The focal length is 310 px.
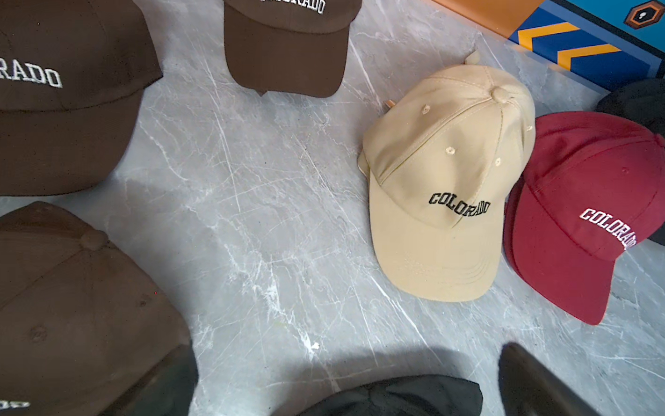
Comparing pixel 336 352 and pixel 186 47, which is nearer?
pixel 336 352

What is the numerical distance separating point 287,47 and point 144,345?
1.045 feet

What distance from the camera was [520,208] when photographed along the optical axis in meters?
0.405

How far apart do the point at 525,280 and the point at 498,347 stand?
0.083 meters

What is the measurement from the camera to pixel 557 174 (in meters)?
0.373

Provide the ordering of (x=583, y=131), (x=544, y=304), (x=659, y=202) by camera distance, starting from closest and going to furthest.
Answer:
(x=659, y=202) < (x=583, y=131) < (x=544, y=304)

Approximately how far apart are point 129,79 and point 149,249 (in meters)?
0.173

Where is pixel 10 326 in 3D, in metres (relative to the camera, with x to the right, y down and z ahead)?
(-0.199, 0.068, 0.213)

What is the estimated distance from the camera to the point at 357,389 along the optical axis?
0.306 m

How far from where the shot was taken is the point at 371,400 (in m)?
0.299

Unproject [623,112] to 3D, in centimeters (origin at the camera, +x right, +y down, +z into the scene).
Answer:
(45.1, -13.9, 45.2)

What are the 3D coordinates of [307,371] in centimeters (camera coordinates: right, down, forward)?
(-2.4, 15.5, 33.7)

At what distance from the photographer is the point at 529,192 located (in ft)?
1.327

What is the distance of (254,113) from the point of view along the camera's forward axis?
0.387 m

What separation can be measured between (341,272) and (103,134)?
285 mm

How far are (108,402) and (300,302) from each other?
173 mm

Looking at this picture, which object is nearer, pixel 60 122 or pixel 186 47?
pixel 60 122

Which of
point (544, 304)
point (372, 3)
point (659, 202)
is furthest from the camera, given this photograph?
point (372, 3)

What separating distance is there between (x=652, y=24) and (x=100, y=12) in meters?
0.731

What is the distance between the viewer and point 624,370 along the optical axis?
409 millimetres

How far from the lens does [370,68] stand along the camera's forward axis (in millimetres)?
435

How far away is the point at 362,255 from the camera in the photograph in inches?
14.70

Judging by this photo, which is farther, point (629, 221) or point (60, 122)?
point (629, 221)
